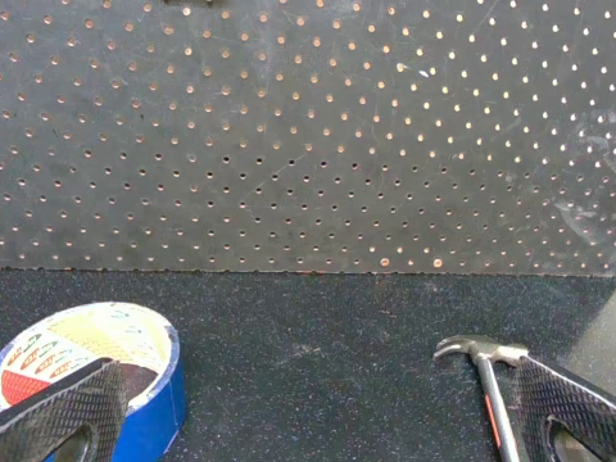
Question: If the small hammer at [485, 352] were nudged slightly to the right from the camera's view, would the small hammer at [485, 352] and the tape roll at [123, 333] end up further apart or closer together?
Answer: further apart

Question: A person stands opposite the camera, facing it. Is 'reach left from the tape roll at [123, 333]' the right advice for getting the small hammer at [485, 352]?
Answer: yes

